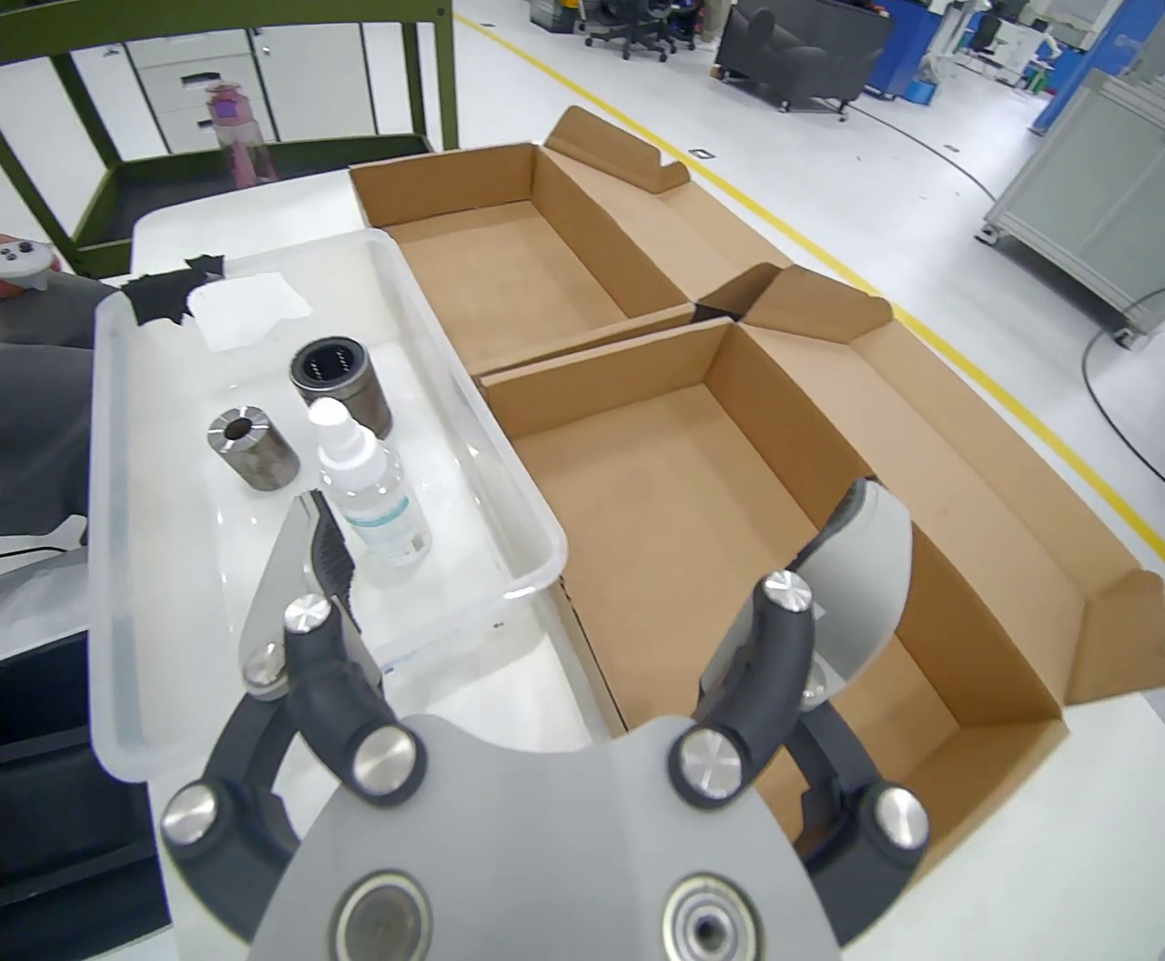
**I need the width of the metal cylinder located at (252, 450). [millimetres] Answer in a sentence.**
The metal cylinder located at (252, 450) is approximately 38 millimetres in width.

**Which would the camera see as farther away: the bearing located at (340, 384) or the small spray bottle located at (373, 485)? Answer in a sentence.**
Depth comparison of the bearing located at (340, 384) and the small spray bottle located at (373, 485): the farther is the bearing.

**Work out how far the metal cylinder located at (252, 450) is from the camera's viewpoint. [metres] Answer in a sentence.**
The camera is separated from the metal cylinder located at (252, 450) by 0.277 metres.

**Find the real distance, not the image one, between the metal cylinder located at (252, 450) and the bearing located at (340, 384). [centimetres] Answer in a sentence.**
The distance from the metal cylinder located at (252, 450) to the bearing located at (340, 384) is 7.1 centimetres.

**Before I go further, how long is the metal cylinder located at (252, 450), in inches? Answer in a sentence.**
In real life, the metal cylinder located at (252, 450) is about 2.4 inches long.

